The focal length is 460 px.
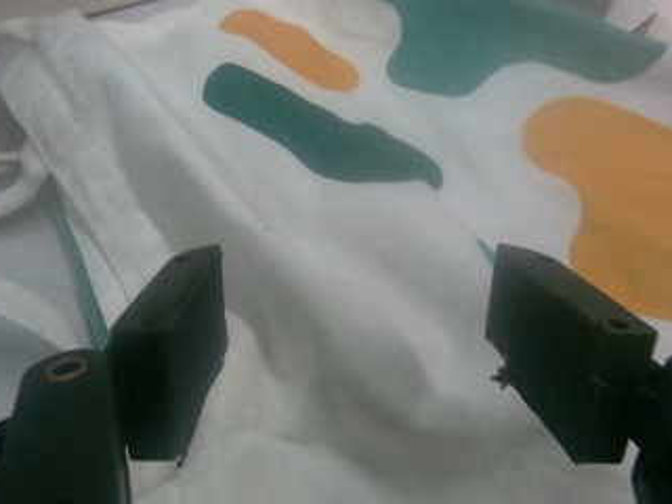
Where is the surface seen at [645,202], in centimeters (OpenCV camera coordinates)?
(13.5, -2.2, 20.5)

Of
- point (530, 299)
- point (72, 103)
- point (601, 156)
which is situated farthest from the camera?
point (601, 156)

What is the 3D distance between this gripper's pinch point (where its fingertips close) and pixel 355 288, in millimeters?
27

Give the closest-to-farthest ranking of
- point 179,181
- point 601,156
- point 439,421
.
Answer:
1. point 439,421
2. point 179,181
3. point 601,156

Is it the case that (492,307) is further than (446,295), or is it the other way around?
(446,295)

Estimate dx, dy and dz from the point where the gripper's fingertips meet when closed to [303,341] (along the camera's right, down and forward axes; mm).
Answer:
(-14, 20, 22)

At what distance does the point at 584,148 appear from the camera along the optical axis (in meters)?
0.225

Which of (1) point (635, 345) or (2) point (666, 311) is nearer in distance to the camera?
(1) point (635, 345)

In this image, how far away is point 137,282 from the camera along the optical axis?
0.541ft

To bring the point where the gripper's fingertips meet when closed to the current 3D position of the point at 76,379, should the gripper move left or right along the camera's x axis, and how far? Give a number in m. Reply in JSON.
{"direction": "left", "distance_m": 0.040}

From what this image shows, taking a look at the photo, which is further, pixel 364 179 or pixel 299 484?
pixel 364 179

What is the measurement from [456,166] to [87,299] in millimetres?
177

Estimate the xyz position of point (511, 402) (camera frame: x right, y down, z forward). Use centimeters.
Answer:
(4.5, 3.9, 12.0)

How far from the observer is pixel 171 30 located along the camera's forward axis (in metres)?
0.284

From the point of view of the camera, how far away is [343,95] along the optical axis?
260 millimetres

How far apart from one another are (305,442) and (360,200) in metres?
0.080

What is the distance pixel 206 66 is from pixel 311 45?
9.1 cm

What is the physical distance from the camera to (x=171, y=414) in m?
0.069

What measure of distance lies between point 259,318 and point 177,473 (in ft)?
0.167

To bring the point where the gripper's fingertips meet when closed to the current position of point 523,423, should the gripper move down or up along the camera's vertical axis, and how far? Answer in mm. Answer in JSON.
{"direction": "down", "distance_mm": 37}

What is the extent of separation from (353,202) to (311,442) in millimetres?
79

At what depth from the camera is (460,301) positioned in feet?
0.450

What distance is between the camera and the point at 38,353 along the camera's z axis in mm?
162

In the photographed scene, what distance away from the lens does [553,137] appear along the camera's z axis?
0.232 meters

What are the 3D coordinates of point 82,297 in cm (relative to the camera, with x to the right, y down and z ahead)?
(-10.1, 1.8, 17.7)

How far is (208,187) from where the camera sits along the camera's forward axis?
152 mm
